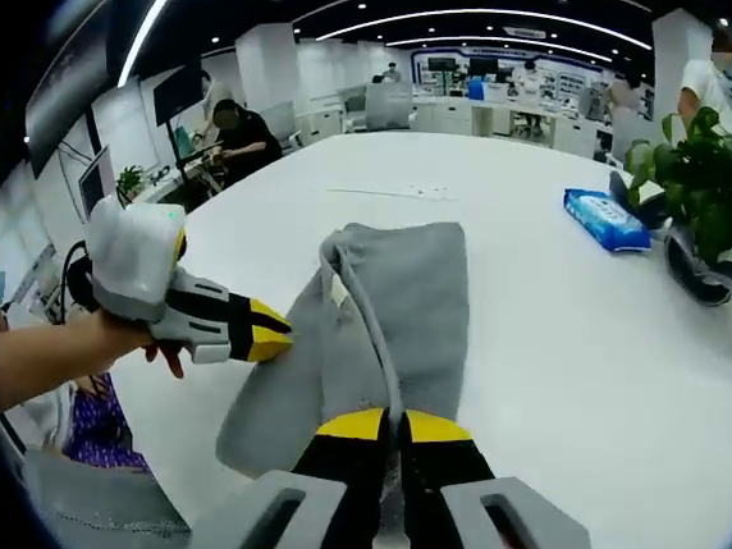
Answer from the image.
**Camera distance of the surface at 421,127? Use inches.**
Maybe 90.6 inches.

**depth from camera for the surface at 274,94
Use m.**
Roughly 3.126 meters from the viewpoint.

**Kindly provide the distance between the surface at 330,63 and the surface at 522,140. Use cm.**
About 391.6 centimeters.

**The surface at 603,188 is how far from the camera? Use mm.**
It's about 457 millimeters away.

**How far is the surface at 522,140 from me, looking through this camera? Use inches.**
132.0 inches.

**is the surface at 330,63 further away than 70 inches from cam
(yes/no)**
Yes.

